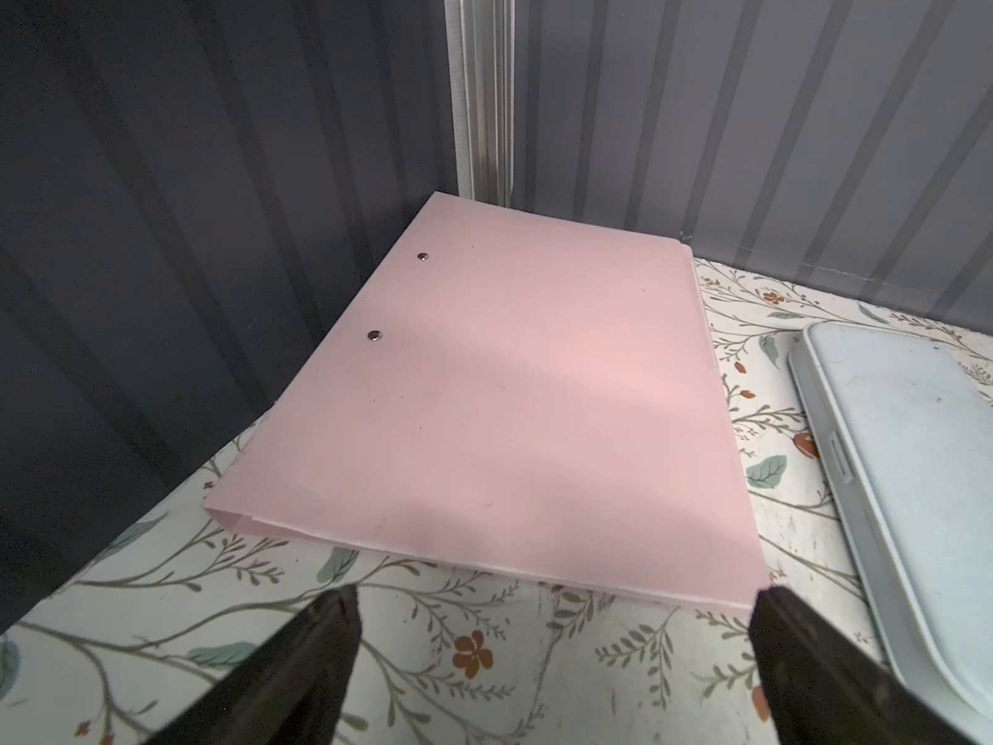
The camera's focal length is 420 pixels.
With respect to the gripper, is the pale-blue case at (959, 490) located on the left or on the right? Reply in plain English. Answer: My answer: right.
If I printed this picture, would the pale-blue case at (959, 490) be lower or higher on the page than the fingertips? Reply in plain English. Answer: The pale-blue case at (959, 490) is higher in the picture.
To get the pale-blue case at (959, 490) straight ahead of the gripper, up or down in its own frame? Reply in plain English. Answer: It's down.
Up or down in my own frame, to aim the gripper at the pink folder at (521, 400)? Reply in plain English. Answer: You'd move down.
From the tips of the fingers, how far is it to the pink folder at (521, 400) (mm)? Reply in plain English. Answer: Around 141 mm to the pink folder at (521, 400).
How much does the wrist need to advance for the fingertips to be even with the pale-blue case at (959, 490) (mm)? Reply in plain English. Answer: 81 mm.
